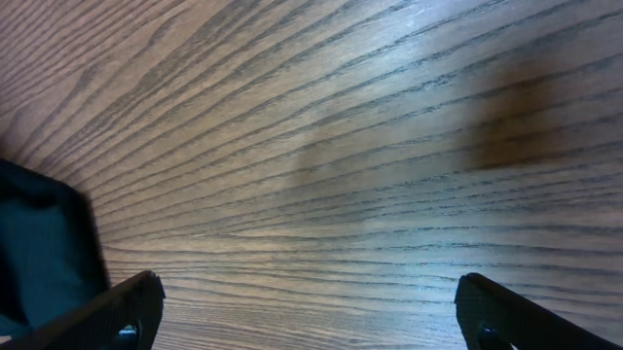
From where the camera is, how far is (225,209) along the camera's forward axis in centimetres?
18.5

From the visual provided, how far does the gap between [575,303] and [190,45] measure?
0.204 meters

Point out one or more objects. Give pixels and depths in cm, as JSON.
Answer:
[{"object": "shirt", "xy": [39, 247], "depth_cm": 25.4}]

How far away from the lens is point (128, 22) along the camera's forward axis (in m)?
0.168

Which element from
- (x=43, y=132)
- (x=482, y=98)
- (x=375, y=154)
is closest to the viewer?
(x=482, y=98)

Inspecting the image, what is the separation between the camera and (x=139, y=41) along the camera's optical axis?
16.9 centimetres

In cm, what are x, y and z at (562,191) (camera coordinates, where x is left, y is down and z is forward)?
(-9.2, 0.6, 11.3)

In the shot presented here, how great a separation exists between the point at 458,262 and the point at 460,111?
2.59 inches

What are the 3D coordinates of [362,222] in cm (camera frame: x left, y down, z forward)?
(-2.6, 2.3, 15.1)

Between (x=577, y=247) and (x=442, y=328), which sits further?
(x=442, y=328)

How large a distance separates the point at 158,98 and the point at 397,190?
13.9 cm

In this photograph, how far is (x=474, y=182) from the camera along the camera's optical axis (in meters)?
0.124

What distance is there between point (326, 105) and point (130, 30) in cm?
11.9

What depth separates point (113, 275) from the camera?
26.6 cm

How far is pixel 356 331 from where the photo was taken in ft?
0.575

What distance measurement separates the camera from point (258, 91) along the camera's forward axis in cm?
15.0

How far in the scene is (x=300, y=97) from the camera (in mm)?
142

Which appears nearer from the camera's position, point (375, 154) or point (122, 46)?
point (375, 154)
